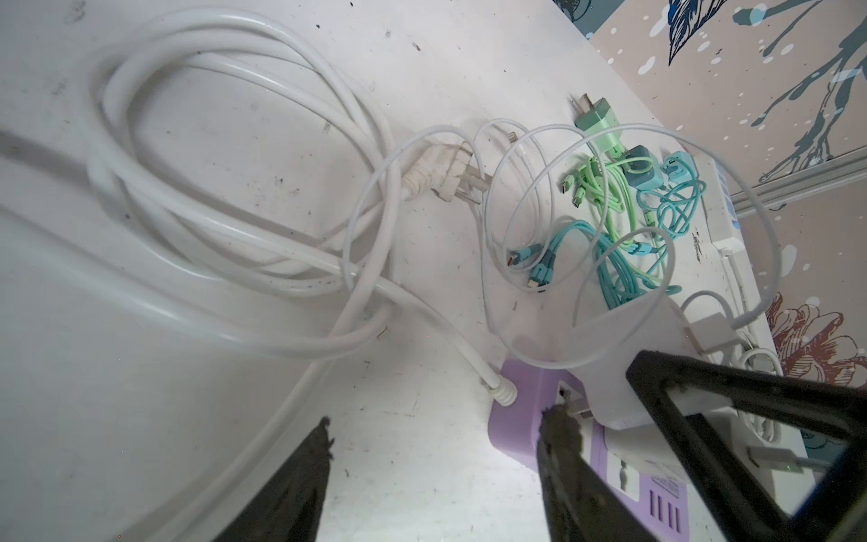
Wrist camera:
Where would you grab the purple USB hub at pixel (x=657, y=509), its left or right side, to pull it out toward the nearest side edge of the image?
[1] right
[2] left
[1]

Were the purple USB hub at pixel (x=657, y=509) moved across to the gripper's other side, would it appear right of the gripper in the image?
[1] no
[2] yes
[1]

